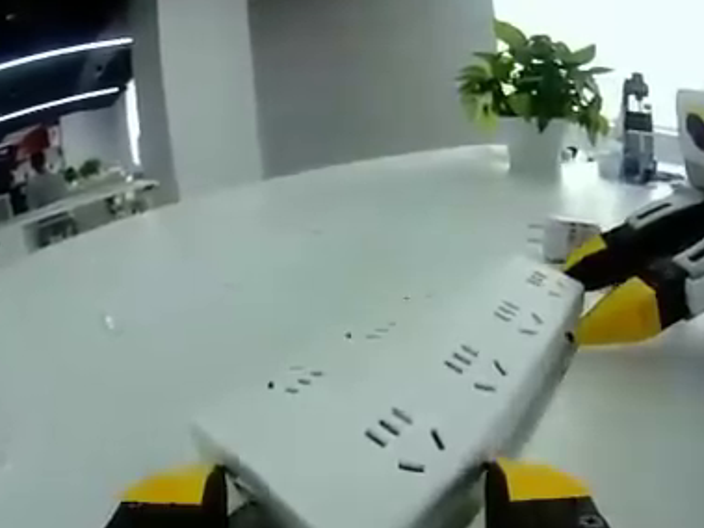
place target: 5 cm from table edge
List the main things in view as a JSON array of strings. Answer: ["power strip", "potted plant", "white table", "yellow and black grippers", "small white plug"]
How far is the white desk at pixel <106, 320> from me, looking through this camera in cm? Answer: roughly 27.8 cm
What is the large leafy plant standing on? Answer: the white table
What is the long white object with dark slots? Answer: a power strip
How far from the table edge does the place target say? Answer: 5 cm
